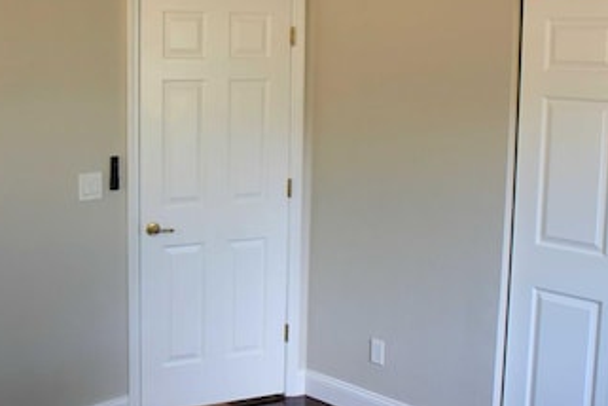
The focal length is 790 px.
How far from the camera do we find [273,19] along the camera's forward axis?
376cm

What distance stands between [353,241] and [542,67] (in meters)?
1.22

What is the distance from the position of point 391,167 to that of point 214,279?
3.30 ft

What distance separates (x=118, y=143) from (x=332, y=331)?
144 centimetres

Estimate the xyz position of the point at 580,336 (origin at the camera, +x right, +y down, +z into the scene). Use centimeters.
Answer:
(111, 53, 334)

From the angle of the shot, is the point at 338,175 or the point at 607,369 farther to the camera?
the point at 338,175

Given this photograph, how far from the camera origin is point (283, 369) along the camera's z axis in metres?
4.14

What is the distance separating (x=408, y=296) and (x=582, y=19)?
1431mm

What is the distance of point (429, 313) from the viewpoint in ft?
12.1

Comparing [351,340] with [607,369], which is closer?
[607,369]

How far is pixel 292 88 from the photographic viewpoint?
3.86 metres

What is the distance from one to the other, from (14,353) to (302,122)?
1703mm

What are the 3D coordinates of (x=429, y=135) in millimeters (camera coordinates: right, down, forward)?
(549, -301, 3551)

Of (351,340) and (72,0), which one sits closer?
(72,0)

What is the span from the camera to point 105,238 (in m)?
3.56

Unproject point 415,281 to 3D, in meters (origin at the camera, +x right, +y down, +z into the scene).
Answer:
(0.50, 0.35, 3.71)

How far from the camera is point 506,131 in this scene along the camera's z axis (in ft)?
11.0

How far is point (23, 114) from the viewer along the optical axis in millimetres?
3185

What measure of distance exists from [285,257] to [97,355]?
103cm

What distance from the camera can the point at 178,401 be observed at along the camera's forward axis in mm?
3904

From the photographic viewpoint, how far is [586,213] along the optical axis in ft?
10.6
